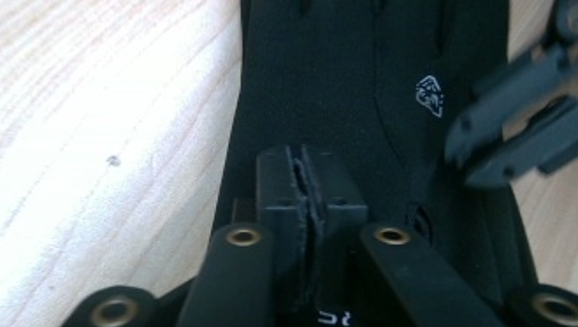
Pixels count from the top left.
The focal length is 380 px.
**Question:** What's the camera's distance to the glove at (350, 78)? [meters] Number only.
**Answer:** 0.124

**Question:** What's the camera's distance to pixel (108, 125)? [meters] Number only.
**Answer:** 0.123

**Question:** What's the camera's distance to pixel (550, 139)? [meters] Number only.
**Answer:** 0.107

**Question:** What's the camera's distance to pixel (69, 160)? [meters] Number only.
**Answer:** 0.116

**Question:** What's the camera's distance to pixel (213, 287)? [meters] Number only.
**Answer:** 0.061

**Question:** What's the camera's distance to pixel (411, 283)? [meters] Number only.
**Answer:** 0.061

